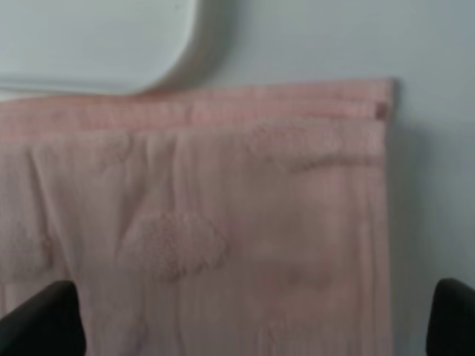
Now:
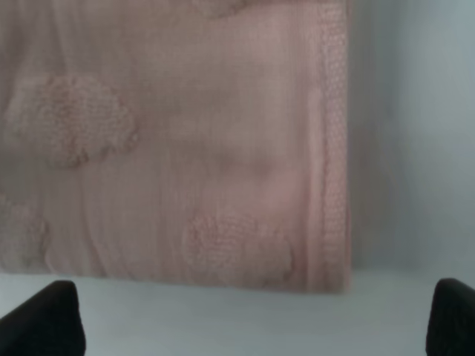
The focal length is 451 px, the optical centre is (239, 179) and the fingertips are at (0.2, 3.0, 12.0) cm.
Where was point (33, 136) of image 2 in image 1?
[143, 256]
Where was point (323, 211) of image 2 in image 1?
[373, 315]
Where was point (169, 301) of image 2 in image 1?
out of view
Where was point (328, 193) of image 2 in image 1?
[377, 301]
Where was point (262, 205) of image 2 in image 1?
[324, 310]
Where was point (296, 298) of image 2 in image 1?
out of view
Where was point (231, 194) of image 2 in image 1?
[299, 301]
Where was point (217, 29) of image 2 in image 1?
[292, 181]
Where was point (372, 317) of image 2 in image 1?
out of view
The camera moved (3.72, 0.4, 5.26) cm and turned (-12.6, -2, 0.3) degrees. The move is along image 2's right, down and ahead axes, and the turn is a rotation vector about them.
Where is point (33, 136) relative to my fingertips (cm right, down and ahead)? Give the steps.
In image 1: (143, 256)
Lens distortion: small
Corrected for the turn = (143, 256) rotated by (12.6, 2, -0.3) degrees = (161, 156)
Disparity in x = 161 - 33 = 128 px
Pixels from centre = 161 - 239 = -78 px
Depth = (focal length · move right - pixels from centre · move ahead) / disparity = (451 · 3.72 - (-78) · 5.26) / 128 = (1677.72 - (-410.28)) / 128 = 2088 / 128 = 16.3 cm
Right of the camera = (x - centre x) · depth / focal length = (33 - 239) · 16.3 / 451 = -7.4 cm
Down from the camera = (y - centre y) · depth / focal length = (136 - 179) · 16.3 / 451 = -1.6 cm
From the fingertips = (right, down, depth) - fingertips = (-7.4, -1.6, 16.3) - (0.2, 3.0, 12.0) = (-7.6, -4.6, 4.3) cm
Would closing now pinch that exact spot? no
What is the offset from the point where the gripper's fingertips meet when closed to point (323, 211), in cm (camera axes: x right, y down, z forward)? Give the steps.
In image 1: (373, 315)
Lens distortion: small
Corrected for the turn = (373, 315) rotated by (12.6, 2, -0.3) degrees = (385, 212)
Disparity in x = 385 - 323 = 62 px
Pixels from centre = 385 - 239 = 146 px
Depth = (focal length · move right - pixels from centre · move ahead) / disparity = (451 · 3.72 - 146 · 5.26) / 62 = (1677.72 - 767.96) / 62 = 909.76 / 62 = 14.7 cm
Right of the camera = (x - centre x) · depth / focal length = (323 - 239) · 14.7 / 451 = 2.7 cm
Down from the camera = (y - centre y) · depth / focal length = (211 - 179) · 14.7 / 451 = 1.0 cm
From the fingertips = (right, down, depth) - fingertips = (2.7, 1.0, 14.7) - (0.2, 3.0, 12.0) = (2.5, -2.0, 2.7) cm
Would closing now pinch that exact spot? no
